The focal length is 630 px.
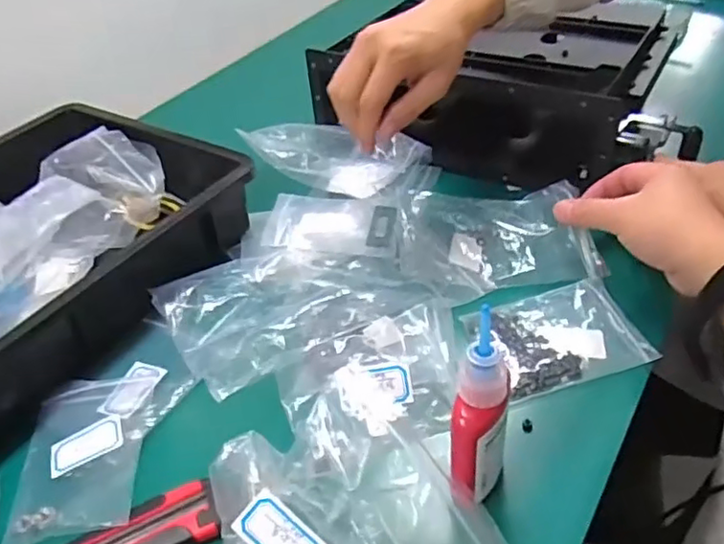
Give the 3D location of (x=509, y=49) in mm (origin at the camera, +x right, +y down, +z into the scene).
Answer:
(167, -252, 713)

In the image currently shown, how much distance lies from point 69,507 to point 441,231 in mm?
372

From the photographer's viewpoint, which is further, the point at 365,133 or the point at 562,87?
the point at 562,87

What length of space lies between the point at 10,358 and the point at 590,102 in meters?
0.530

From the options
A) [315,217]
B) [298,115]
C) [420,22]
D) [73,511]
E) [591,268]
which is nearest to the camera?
[73,511]

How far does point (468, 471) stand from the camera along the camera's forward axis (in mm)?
369

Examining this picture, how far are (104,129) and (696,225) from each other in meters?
0.525

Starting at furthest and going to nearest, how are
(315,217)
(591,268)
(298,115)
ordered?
(298,115)
(315,217)
(591,268)

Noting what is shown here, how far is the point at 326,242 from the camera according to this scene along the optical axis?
0.576 metres

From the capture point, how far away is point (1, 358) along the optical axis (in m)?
0.466

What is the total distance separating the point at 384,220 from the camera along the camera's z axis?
59.9 centimetres

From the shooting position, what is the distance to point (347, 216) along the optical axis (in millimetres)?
604

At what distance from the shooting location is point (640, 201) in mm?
488

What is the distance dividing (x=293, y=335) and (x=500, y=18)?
32.7cm

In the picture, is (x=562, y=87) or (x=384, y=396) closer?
(x=384, y=396)

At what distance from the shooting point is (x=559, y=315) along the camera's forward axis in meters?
0.512

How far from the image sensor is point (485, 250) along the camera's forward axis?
56.6cm

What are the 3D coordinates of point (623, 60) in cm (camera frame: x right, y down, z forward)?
(25.9, -20.9, 62.1)

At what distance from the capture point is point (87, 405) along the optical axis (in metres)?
0.481

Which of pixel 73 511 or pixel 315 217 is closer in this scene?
pixel 73 511

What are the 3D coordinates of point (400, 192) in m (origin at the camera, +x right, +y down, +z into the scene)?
(0.038, -0.078, 0.620)

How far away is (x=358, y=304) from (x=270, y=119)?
381mm

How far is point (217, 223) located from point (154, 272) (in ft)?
0.232
